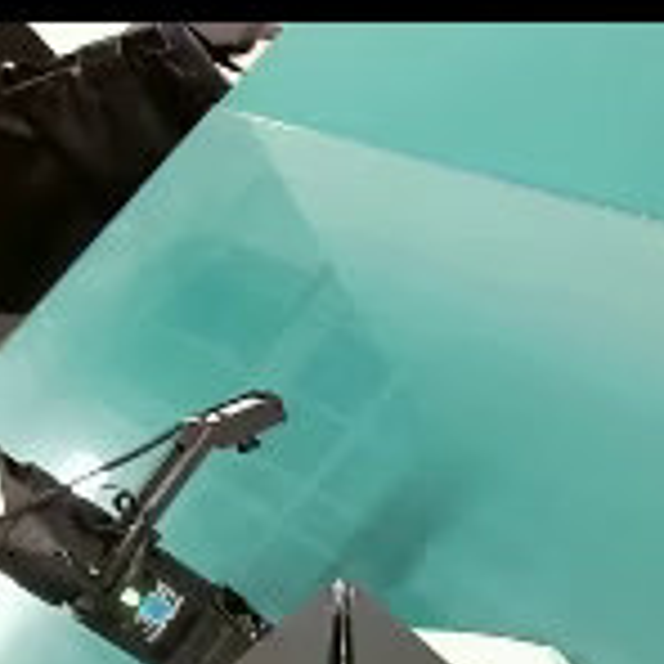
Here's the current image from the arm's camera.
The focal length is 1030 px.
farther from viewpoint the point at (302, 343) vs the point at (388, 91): The point at (388, 91).
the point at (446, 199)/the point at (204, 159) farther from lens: The point at (204, 159).
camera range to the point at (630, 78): 0.770 m.
